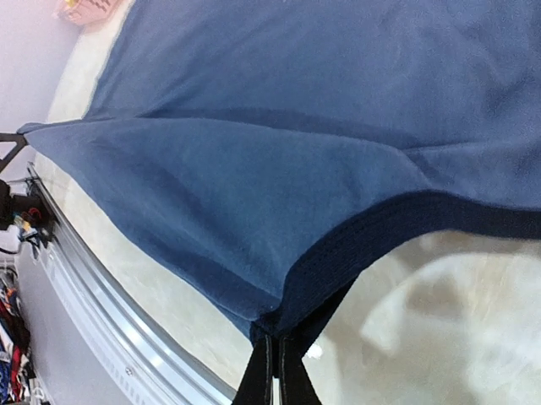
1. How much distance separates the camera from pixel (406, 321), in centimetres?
roughly 15 centimetres
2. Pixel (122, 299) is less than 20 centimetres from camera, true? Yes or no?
no
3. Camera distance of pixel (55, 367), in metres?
roughly 0.40 metres
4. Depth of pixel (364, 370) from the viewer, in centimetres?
roughly 16 centimetres
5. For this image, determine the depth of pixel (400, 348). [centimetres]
roughly 15 centimetres
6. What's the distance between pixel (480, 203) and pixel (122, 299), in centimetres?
roughly 34 centimetres
